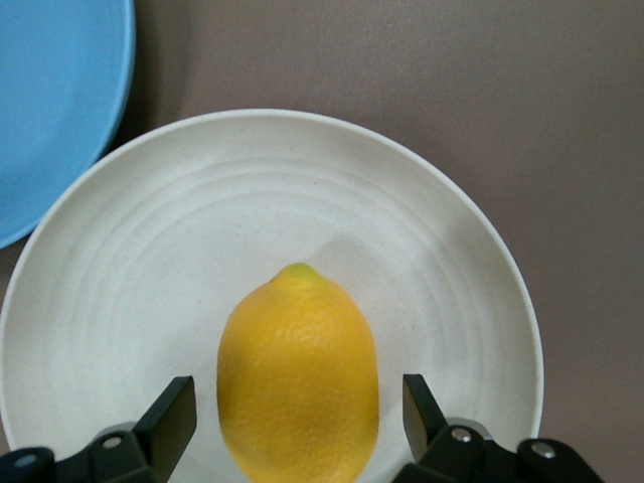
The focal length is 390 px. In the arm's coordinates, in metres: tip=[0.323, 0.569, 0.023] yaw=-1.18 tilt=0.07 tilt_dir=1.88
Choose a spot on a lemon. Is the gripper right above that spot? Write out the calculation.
Lemon: at (298, 377)
Spot straight below the gripper: (298, 384)
Offset right in the picture ≈ 0.004 m
Offset up in the picture ≈ 0.019 m
Picture right, in the arm's axes = (cos(yaw), sin(yaw)) = (cos(-1.18), sin(-1.18)) = (0.381, -0.925)
Picture up, in the arm's axes = (-sin(yaw), cos(yaw)) = (0.925, 0.381)
Move = offset right × picture right + offset up × picture up = 0.004 × (0.381, -0.925) + 0.019 × (0.925, 0.381) = (0.019, 0.004) m
Target = tip + move = (0.323, 0.569) + (0.019, 0.004) = (0.342, 0.573) m
Length of the move = √(0.019² + 0.004²) = 0.019 m
Lined up (within 0.02 m)? 0.019 < 0.02, so yes
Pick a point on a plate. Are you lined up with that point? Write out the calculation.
Plate: at (424, 232)
Spot straight below the gripper: (298, 384)
Offset right in the picture ≈ 0.052 m
Offset up in the picture ≈ 0.063 m
Picture right, in the arm's axes = (cos(yaw), sin(yaw)) = (cos(-1.18), sin(-1.18)) = (0.381, -0.925)
Picture up, in the arm's axes = (-sin(yaw), cos(yaw)) = (0.925, 0.381)
Move = offset right × picture right + offset up × picture up = 0.052 × (0.381, -0.925) + 0.063 × (0.925, 0.381) = (0.078, -0.024) m
Target = tip + move = (0.323, 0.569) + (0.078, -0.024) = (0.401, 0.545) m
Length of the move = √(0.078² + (-0.024)²) = 0.082 m
Lined up (within 0.02 m)? 0.082 ≥ 0.02, so no
